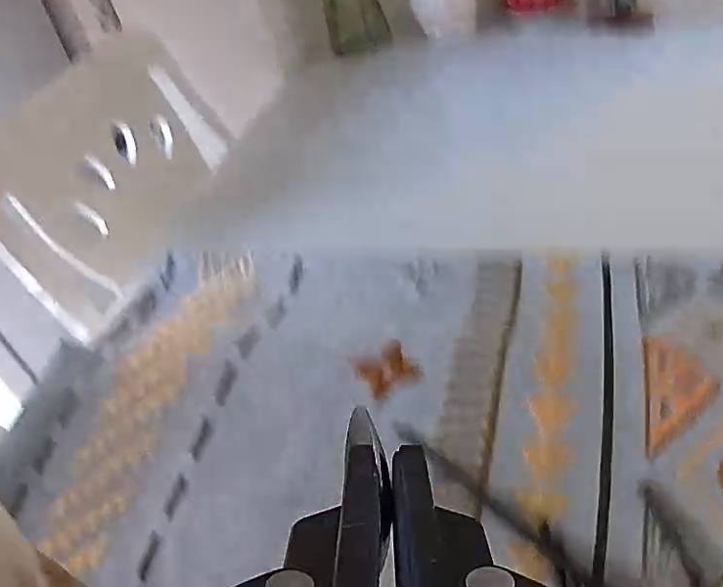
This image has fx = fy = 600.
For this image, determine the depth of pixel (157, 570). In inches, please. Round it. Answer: 11 in.
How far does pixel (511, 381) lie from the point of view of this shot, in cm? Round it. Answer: 31 cm.
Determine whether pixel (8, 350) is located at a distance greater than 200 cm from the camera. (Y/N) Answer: N.
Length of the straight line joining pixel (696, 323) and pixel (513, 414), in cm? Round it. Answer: 13 cm.
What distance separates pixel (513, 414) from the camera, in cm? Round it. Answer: 30 cm.
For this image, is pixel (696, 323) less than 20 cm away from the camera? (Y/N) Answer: N.
